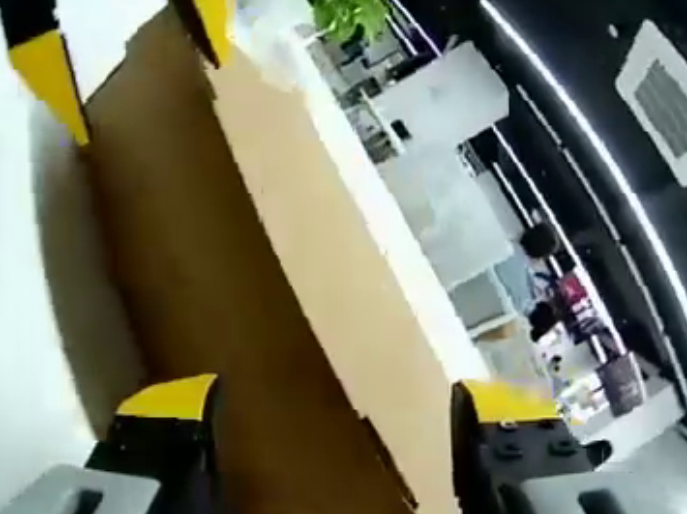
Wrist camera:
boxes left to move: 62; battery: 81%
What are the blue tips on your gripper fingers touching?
The tips are yellow, not blue.
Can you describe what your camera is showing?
Yellow-tipped black gripper fingers surround a large brown object, with a tilted view of a cluttered room and strips of ceiling lights behind it.
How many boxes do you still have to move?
62 boxes
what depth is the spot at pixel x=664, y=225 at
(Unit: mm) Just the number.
2914
